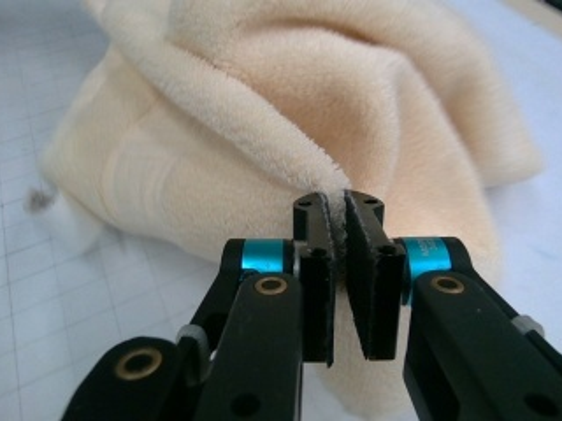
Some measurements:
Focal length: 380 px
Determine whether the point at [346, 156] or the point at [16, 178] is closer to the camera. the point at [346, 156]
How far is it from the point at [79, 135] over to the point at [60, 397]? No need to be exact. approximately 128 millimeters
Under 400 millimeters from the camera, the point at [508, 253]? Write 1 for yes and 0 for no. 1
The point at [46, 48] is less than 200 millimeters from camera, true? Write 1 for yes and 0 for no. 0
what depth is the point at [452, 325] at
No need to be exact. approximately 59 millimeters
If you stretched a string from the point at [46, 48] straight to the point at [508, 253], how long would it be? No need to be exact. approximately 404 millimeters
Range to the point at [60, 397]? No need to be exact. approximately 179 millimeters
